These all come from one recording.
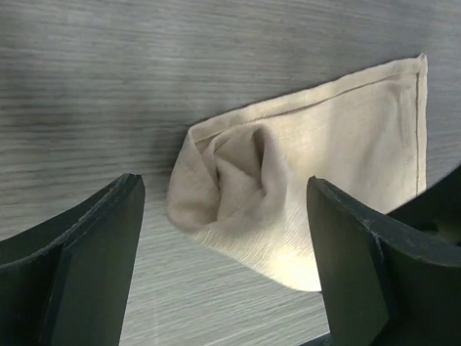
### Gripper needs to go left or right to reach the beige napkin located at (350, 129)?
Right

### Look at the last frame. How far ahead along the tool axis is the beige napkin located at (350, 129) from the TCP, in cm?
8 cm

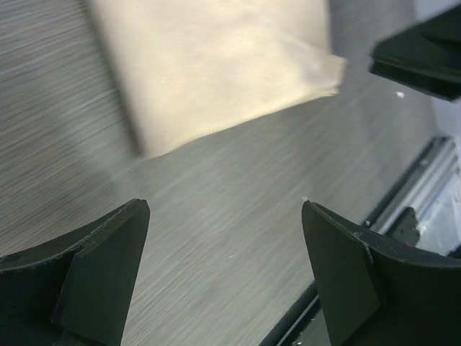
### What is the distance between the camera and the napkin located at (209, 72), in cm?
23 cm

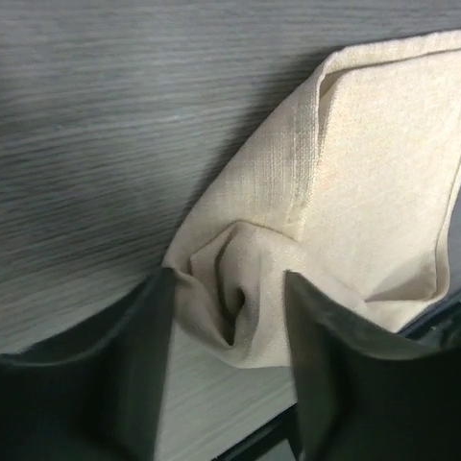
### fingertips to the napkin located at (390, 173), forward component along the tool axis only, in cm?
9 cm

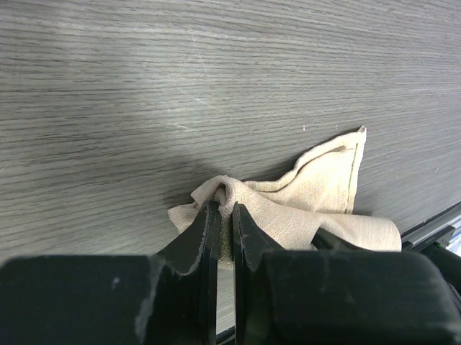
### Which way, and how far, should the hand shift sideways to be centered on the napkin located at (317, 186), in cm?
Right 7 cm

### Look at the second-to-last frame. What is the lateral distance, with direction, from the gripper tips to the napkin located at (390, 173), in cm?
Right 10 cm

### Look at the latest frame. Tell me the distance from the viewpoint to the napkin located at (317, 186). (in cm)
21 cm

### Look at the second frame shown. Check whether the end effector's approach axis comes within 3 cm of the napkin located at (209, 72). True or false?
True

